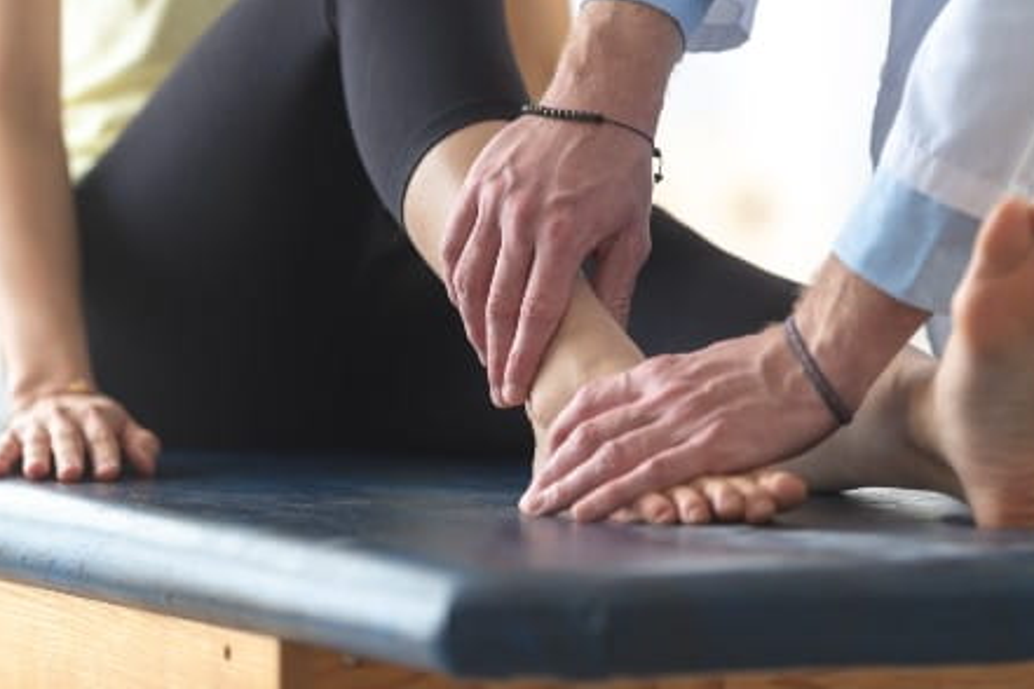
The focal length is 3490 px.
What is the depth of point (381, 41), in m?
2.189
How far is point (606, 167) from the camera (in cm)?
206.6
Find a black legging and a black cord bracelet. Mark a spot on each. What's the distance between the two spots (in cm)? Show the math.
Black legging: pixel (317, 200), depth ≈ 237.0 cm
Black cord bracelet: pixel (596, 120), depth ≈ 207.6 cm
Offset in the image plane ≈ 18.7 cm
Depth offset = 237.0 − 207.6 = 29.4 cm
Straight-line distance = √(offset in the image plane² + depth offset²) = √(18.7² + 29.4²) = 34.8 cm
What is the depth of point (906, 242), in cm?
184.9
